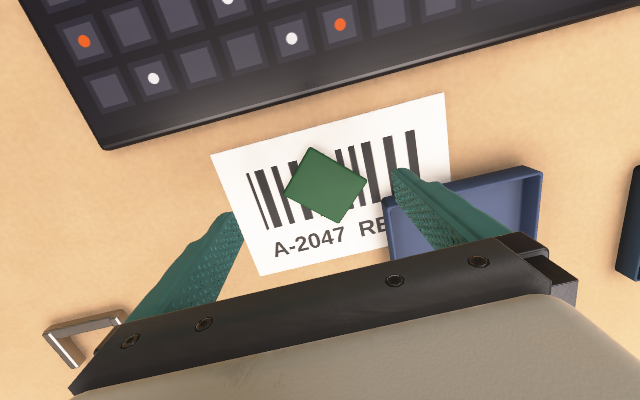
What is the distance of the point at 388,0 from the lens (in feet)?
0.601

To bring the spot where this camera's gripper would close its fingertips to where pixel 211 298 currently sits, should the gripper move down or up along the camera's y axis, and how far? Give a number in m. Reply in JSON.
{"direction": "down", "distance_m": 0.044}

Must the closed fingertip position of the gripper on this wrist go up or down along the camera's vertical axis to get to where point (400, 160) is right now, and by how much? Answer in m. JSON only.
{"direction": "up", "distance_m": 0.039}

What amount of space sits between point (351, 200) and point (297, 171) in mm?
55

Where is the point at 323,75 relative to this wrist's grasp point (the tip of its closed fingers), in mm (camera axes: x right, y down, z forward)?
(6, -98, 13)

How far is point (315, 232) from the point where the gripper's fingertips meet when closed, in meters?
0.075

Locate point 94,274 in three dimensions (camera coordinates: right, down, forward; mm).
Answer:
(-227, 75, 268)

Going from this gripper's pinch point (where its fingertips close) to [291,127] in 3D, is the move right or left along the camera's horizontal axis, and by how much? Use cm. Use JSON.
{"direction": "left", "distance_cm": 2.0}

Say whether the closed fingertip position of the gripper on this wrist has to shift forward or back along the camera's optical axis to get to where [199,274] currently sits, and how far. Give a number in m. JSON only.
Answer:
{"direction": "back", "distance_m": 0.060}

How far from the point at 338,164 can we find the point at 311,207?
0.046 m

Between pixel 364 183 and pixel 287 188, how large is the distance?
0.068 meters

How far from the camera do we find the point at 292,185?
9.17 inches

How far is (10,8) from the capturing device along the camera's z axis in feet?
0.611

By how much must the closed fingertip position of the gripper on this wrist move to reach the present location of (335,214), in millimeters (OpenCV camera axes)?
(18, 9, 59)

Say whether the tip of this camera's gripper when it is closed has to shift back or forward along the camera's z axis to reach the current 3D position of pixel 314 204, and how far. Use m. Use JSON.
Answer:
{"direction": "forward", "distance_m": 0.055}

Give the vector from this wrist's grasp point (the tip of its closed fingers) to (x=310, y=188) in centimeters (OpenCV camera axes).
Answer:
(-0.5, -1.5, 4.9)

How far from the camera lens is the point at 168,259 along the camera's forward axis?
0.264m

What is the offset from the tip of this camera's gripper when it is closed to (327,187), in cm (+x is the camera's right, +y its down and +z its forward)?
(1.0, -1.6, 4.9)

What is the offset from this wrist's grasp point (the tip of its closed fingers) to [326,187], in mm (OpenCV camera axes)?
(9, -16, 49)

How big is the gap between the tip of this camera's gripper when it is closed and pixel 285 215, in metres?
0.070
